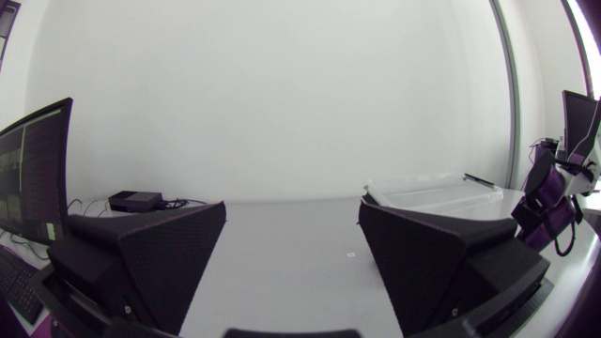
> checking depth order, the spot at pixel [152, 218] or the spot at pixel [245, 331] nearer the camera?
spot at pixel [152, 218]
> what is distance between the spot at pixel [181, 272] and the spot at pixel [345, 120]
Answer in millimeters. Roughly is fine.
783
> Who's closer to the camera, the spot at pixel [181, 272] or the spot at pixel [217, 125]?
spot at pixel [181, 272]
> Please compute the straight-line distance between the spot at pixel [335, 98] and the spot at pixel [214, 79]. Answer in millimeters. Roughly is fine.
471
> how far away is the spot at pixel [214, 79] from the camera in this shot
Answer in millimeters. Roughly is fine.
750
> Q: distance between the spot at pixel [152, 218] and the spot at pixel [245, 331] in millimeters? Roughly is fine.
307
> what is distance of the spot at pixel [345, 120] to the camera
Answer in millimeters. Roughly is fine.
788
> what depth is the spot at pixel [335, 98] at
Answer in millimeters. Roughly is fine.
776
